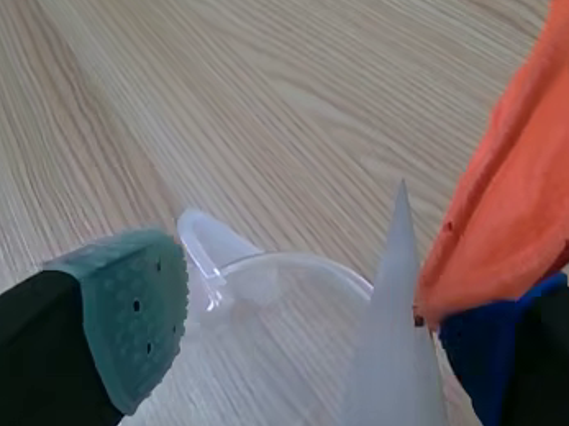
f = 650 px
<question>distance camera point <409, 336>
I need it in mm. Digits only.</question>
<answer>114</answer>
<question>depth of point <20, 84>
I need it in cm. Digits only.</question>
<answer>48.8</answer>
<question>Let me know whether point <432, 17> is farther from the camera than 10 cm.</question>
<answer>Yes</answer>
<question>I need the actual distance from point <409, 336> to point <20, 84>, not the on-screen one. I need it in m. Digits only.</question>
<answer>0.443</answer>
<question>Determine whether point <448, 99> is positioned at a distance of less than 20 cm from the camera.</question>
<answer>No</answer>
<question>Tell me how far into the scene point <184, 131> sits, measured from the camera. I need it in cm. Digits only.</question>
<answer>36.0</answer>
